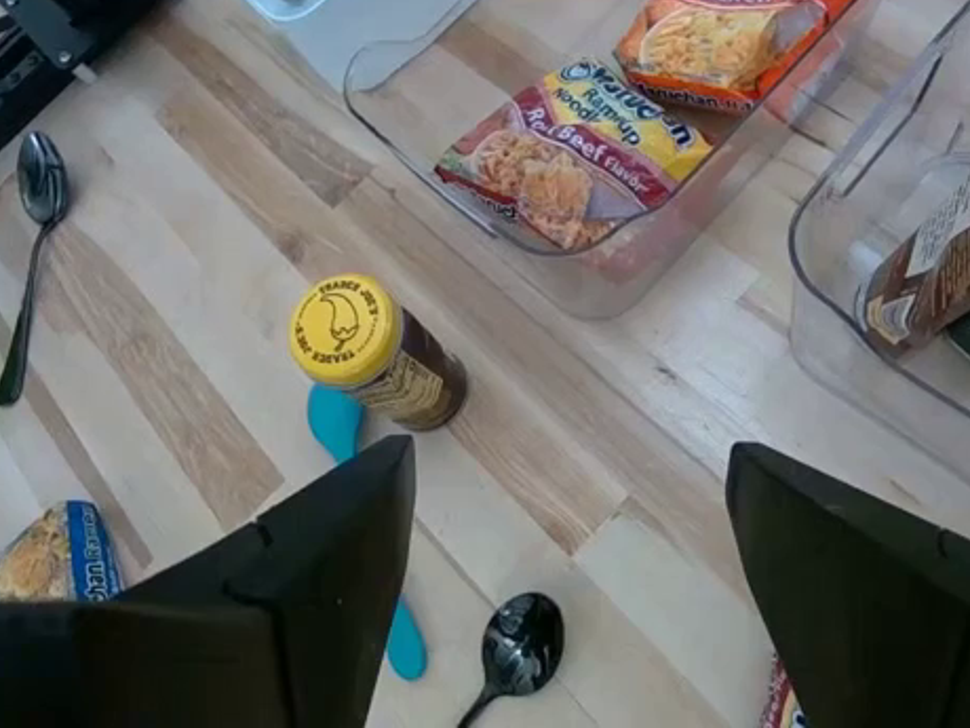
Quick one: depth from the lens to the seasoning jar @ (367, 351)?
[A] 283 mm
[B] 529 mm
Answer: [A]
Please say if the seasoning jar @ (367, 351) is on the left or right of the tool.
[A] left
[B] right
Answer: [A]
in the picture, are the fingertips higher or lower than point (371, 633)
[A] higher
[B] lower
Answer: [A]
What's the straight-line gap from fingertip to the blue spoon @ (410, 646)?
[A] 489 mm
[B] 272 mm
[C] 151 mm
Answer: [B]
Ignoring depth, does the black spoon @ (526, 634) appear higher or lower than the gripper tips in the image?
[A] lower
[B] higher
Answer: [A]
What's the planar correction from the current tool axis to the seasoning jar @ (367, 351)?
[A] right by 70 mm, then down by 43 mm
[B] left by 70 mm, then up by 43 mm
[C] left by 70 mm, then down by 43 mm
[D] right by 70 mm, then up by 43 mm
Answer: [C]
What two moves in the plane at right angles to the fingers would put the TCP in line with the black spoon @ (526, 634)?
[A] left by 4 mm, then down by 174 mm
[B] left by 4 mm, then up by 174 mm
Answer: [A]
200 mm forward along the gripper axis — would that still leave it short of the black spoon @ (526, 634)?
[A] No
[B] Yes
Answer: [A]
